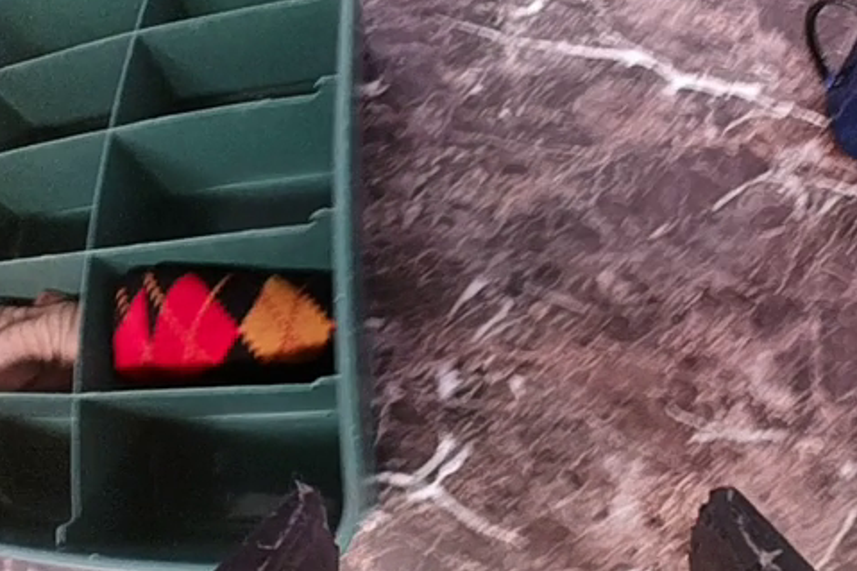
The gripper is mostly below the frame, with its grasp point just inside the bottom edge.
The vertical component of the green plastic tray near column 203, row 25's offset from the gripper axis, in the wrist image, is 72 mm up.
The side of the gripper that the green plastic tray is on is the left.
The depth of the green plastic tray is 261 mm.
